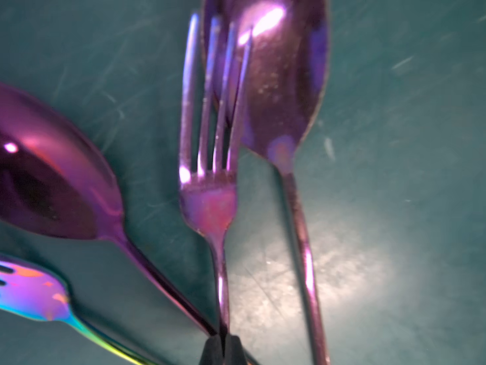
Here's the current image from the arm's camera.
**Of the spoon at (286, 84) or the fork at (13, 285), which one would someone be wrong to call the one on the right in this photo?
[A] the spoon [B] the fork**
[B] the fork

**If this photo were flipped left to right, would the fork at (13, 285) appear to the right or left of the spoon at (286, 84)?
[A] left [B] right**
[B] right

